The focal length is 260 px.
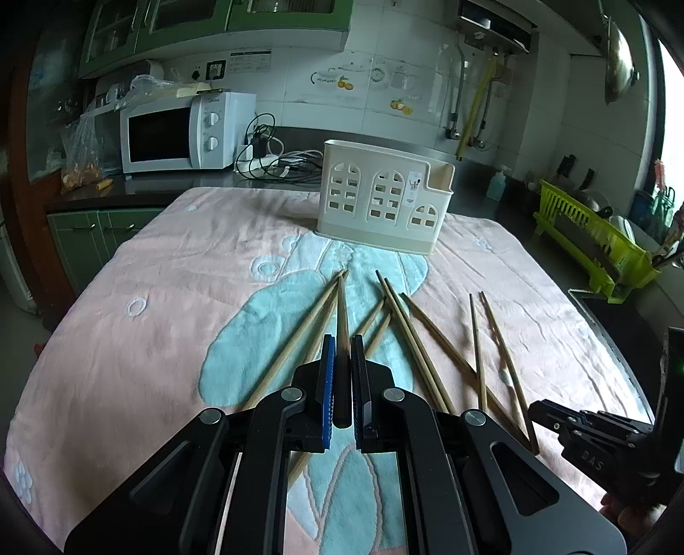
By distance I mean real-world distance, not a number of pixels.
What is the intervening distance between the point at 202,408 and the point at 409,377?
176 millimetres

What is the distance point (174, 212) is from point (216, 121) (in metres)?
0.368

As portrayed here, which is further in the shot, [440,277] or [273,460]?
[440,277]

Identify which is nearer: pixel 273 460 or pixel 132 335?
pixel 273 460

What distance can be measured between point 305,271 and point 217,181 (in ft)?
1.623

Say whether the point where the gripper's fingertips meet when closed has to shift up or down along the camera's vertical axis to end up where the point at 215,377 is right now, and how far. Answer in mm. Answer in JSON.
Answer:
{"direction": "down", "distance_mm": 48}

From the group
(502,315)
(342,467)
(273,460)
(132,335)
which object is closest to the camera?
(273,460)

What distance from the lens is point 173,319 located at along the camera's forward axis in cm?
22.3

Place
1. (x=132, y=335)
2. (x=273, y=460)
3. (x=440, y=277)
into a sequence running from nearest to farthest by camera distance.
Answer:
(x=273, y=460), (x=132, y=335), (x=440, y=277)

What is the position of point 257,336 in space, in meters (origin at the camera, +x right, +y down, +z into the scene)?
(-0.080, 0.056, 0.229)

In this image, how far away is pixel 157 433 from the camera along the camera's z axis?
131mm

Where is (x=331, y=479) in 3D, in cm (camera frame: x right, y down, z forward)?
(-0.9, 13.8, 13.9)

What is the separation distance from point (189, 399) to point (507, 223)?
0.889 metres

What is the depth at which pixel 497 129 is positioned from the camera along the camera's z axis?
3.050ft

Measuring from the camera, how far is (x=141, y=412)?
0.139m

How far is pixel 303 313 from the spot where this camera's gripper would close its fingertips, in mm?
141

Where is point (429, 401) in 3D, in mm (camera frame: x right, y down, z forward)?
(73, 107, 200)

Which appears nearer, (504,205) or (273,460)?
(273,460)

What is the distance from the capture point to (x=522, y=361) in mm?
241

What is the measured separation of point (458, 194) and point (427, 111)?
1.321 ft

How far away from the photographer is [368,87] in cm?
85.9

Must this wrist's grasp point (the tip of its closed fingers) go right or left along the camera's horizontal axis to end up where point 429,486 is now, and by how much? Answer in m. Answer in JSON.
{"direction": "right", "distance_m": 0.019}

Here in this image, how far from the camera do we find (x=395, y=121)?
950 mm

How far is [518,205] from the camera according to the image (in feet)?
2.931

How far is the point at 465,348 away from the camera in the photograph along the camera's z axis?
25.3 centimetres

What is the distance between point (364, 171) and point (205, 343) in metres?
0.288

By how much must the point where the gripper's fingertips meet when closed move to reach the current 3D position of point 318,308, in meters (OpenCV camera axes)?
(-0.027, -0.002, 0.137)
